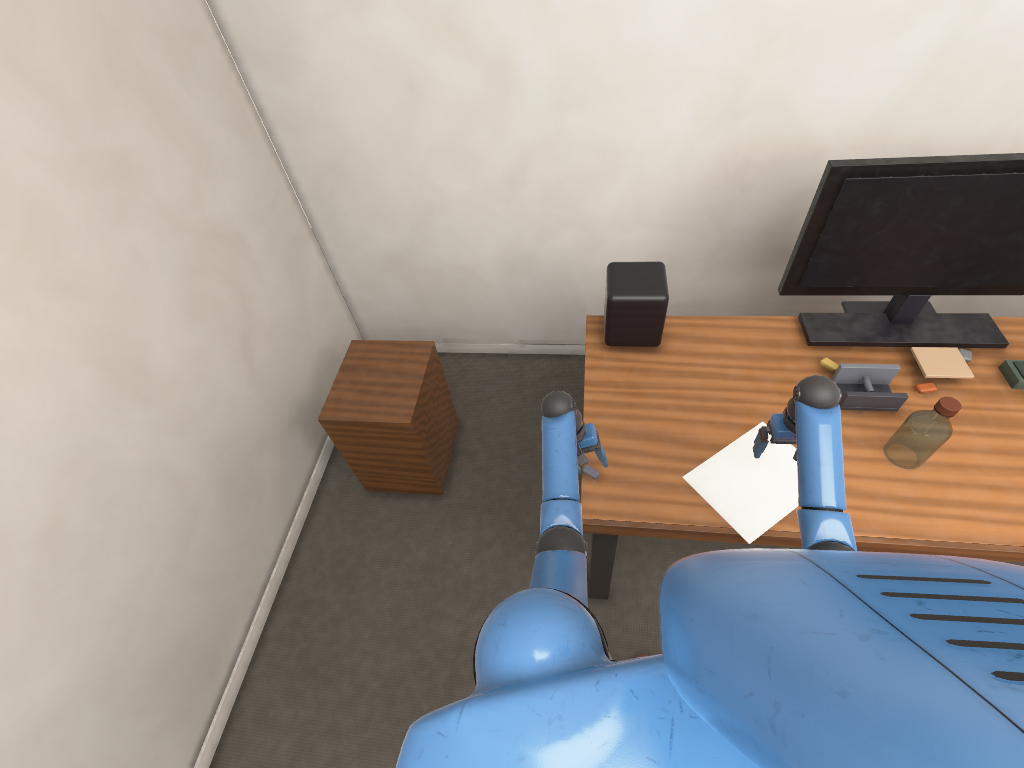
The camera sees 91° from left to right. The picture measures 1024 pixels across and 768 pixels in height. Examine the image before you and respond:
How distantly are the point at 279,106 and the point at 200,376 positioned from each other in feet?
3.301

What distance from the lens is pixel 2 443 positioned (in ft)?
3.473

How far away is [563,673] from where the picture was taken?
0.443m

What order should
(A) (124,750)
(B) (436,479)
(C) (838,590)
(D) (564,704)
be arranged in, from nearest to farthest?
(C) (838,590) < (D) (564,704) < (A) (124,750) < (B) (436,479)

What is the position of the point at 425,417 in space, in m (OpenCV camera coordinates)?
(-0.331, 0.128, 1.934)

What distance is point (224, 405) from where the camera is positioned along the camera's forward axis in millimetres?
1705

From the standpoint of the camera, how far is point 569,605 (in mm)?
501

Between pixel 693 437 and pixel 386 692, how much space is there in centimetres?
134.8

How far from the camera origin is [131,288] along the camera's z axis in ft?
4.421

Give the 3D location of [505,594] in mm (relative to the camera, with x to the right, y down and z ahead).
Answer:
(-24, 793, 1903)

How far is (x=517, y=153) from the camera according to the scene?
184.7 cm

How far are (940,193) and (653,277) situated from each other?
2.291 ft

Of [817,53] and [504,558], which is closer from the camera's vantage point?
[817,53]

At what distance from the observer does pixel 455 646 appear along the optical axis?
180.6 cm

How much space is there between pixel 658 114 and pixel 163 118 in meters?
1.509

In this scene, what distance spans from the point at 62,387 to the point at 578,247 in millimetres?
1737

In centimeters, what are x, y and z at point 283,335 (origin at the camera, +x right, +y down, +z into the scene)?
(-91.6, -19.4, 202.5)

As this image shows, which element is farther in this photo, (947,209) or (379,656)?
(379,656)

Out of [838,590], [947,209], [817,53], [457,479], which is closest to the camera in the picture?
[838,590]

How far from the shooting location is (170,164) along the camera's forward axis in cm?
146.2

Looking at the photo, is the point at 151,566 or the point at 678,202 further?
the point at 678,202

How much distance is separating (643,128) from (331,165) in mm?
1178

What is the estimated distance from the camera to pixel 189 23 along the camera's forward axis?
151.8 centimetres
